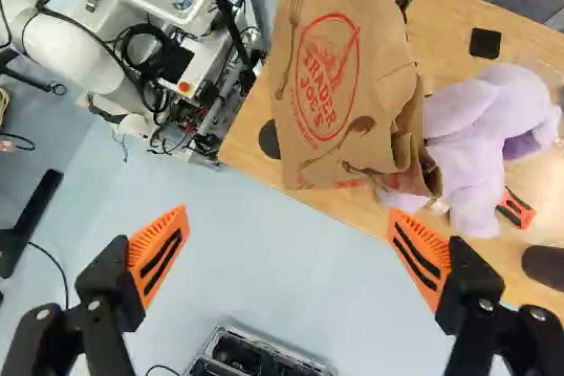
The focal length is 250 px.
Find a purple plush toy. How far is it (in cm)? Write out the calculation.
Position in the image: (491, 118)
Edge pixels: (442, 198), (519, 67)
Size in pixels = sqrt((519 - 442)**2 + (198 - 67)**2) = 152 px
Real size ~ 22.8 cm
Distance from the camera = focal length * real size / size in pixels = 250 * 22.8 / 152 = 37.5 cm
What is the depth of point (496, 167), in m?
0.395
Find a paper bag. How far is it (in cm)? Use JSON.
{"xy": [346, 87], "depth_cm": 33.3}
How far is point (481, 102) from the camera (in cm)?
37.2
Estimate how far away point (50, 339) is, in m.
0.095
